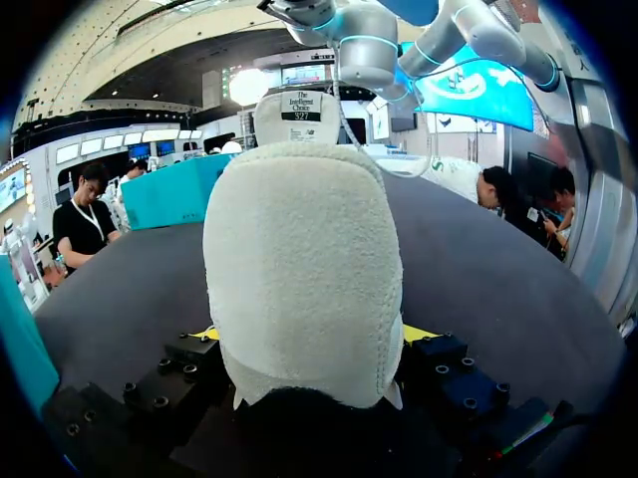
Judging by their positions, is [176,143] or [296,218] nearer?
[296,218]

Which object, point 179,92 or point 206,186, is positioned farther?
point 179,92

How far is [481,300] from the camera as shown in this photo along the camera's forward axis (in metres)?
0.15

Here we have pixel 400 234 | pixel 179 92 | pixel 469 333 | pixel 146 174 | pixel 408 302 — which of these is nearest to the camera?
pixel 469 333

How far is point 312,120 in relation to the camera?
154 millimetres

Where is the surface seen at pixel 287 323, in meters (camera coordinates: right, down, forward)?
(-0.007, 0.020, 0.049)

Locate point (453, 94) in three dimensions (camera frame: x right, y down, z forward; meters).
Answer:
(0.990, -1.093, 1.000)

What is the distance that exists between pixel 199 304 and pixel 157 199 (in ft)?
1.22

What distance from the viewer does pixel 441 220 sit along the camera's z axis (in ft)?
1.08

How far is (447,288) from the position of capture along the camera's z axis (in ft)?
0.57

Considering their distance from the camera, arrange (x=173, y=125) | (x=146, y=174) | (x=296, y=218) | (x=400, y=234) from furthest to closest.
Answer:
(x=173, y=125)
(x=146, y=174)
(x=400, y=234)
(x=296, y=218)

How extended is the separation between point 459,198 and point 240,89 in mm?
5489

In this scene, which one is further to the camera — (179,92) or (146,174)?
(179,92)

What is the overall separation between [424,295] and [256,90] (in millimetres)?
5562

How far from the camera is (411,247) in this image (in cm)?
25.1

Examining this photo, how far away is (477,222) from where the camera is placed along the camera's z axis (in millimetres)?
317

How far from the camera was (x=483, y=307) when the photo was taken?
0.14 m

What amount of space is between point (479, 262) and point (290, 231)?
259 millimetres

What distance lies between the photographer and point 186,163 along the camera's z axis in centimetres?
34.6

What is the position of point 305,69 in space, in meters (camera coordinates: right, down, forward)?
(-0.343, -5.093, 4.580)

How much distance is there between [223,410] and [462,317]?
0.592 feet

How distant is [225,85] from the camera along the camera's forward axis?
4.75m

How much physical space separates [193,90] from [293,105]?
7824mm
